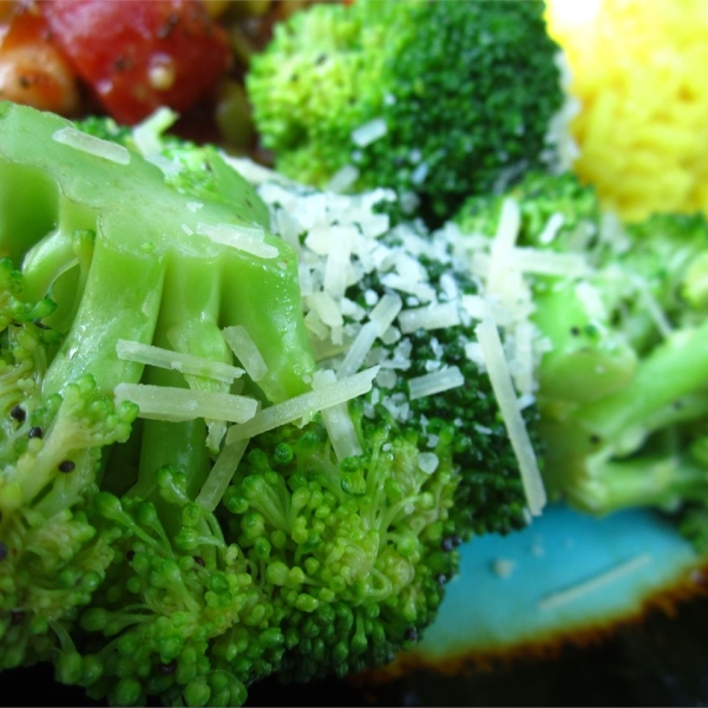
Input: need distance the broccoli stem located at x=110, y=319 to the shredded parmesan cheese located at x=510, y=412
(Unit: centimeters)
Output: 4.1 cm
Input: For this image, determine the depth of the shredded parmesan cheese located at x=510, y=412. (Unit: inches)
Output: 4.2 in
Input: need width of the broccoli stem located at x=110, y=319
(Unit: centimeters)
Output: 0.6 cm
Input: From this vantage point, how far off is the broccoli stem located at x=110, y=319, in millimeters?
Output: 85 mm
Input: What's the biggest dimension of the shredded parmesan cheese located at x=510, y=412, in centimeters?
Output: 2.0 cm
